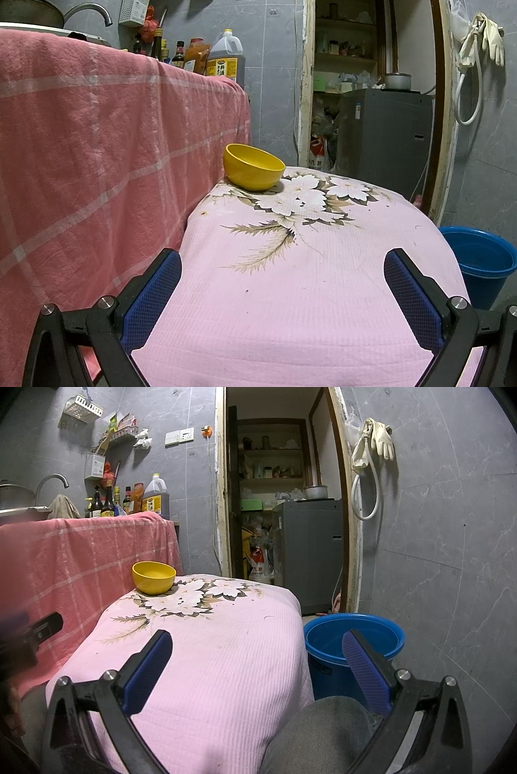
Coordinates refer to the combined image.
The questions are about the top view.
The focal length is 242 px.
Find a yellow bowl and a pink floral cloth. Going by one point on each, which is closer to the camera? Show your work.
Yellow bowl: pixel (253, 167), depth ≈ 46.5 cm
Pink floral cloth: pixel (299, 294), depth ≈ 23.6 cm
Compare the depths: 23.6 < 46.5
Answer: pink floral cloth
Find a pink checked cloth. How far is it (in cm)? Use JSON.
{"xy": [82, 137], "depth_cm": 14.4}
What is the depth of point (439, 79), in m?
0.946
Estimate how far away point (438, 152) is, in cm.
101.3
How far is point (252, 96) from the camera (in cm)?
92.7
